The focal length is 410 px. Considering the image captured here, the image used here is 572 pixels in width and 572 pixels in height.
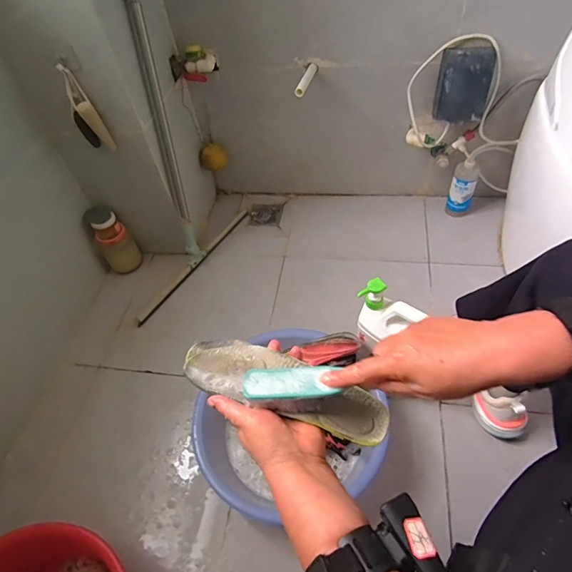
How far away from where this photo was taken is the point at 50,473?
2.833 feet

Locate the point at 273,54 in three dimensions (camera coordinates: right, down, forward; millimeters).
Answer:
(-30, -562, 984)

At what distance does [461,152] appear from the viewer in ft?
3.607

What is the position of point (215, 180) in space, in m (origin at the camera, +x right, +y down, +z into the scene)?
(-0.232, -0.343, 1.322)

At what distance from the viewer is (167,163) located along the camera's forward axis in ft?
3.252

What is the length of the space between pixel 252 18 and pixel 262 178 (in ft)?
1.527

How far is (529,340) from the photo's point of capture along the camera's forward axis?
31.9 cm

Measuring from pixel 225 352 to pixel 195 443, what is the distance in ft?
1.071

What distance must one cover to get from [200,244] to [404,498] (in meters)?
0.933

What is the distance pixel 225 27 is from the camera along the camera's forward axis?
3.104 ft

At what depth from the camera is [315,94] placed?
1042 mm

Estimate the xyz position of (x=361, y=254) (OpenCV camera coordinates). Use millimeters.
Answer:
(208, -87, 1109)

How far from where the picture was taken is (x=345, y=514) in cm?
33.1

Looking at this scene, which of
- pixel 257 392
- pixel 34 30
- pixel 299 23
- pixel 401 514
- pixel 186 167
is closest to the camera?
pixel 401 514

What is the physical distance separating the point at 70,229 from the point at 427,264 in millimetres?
927

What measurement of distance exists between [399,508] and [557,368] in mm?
174

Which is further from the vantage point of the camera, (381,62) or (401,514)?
(381,62)

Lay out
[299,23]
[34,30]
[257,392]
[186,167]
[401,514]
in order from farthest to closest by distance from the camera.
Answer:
[186,167], [299,23], [34,30], [257,392], [401,514]

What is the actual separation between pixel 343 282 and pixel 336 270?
0.122ft

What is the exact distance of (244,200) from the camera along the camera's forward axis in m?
1.337

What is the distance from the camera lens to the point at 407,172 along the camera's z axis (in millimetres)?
1197

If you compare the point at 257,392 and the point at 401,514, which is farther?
the point at 257,392
